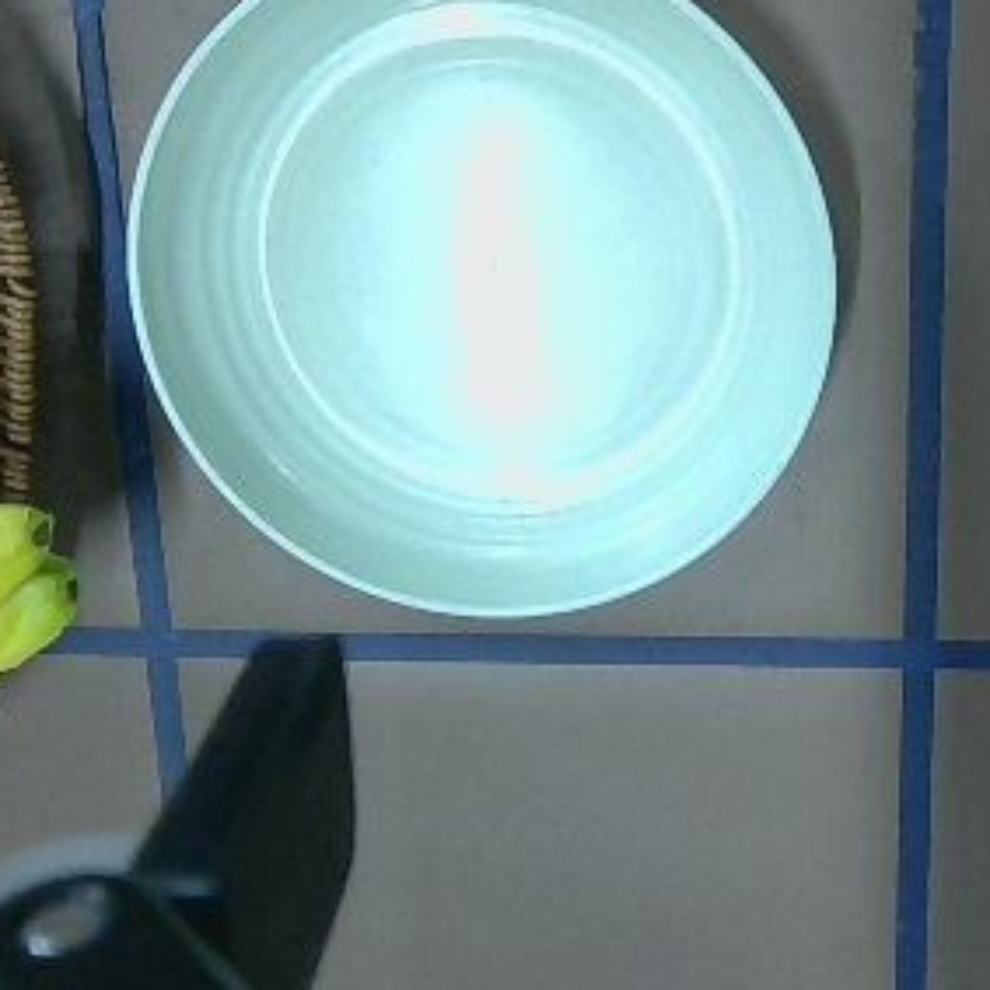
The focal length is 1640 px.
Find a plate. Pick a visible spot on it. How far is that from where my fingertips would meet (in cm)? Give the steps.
Where the fingertips would meet: at (837, 665), depth ≈ 15.9 cm
Plate: at (477, 236), depth ≈ 46.6 cm
Forward = object depth − fingertip depth = 46.6 − 15.9 = 30.7 cm
Right of the fingertips ≈ -8.0 cm
Down from the fingertips ≈ -4.8 cm
Total distance = √(forward² + right² + down²) = √(30.7² + (-8.0)² + (-4.8)²) = 32.1 cm
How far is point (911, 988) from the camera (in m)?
0.53
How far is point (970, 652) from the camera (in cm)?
49.9
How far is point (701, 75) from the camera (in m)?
0.44
